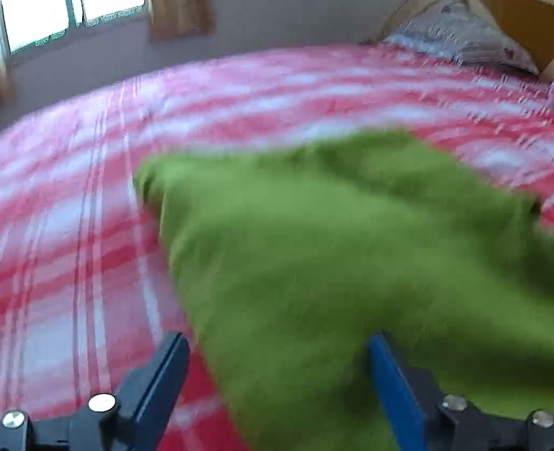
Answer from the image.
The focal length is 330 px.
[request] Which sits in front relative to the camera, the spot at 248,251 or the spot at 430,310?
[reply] The spot at 430,310
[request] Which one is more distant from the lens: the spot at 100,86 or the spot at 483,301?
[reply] The spot at 100,86
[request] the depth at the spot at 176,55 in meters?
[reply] 1.709 m
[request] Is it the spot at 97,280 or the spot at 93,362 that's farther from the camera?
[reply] The spot at 97,280
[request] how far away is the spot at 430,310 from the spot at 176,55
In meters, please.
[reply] 2.015 m
